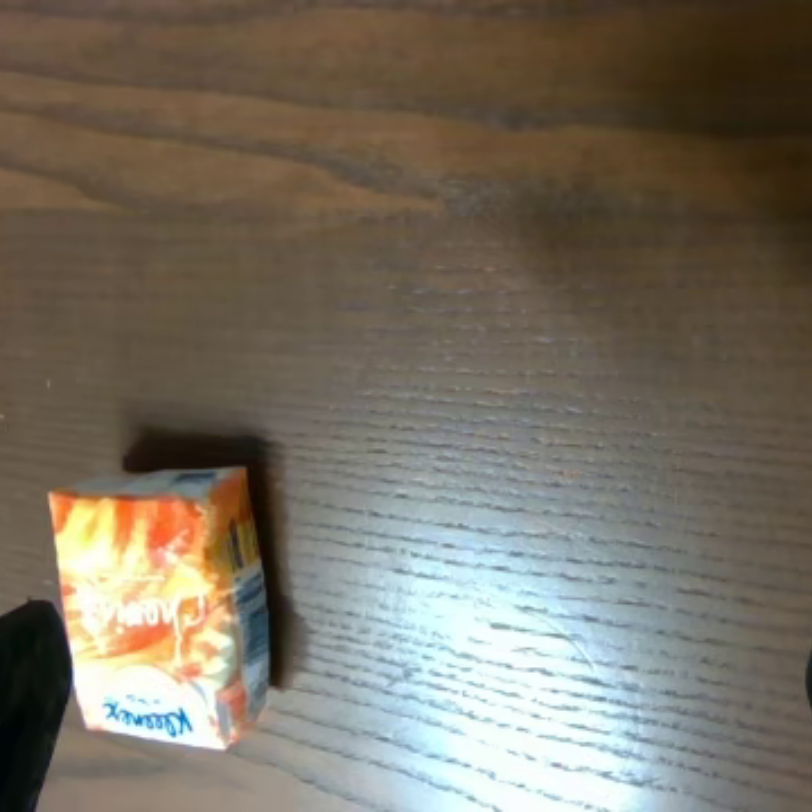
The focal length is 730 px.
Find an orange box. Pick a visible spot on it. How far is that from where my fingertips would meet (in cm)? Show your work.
Where the fingertips would meet: at (429, 671), depth ≈ 9.5 cm
Orange box: at (159, 562), depth ≈ 19.4 cm
Forward = object depth - fingertip depth = 19.4 - 9.5 = 9.9 cm
Right of the fingertips ≈ -7.2 cm
Down from the fingertips ≈ 0.8 cm
Total distance = √(forward² + right² + down²) = √(9.9² + (-7.2)² + 0.8²) = 12.3 cm
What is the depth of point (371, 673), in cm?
21.2
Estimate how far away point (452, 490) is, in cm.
19.7
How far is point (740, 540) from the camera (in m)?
0.176
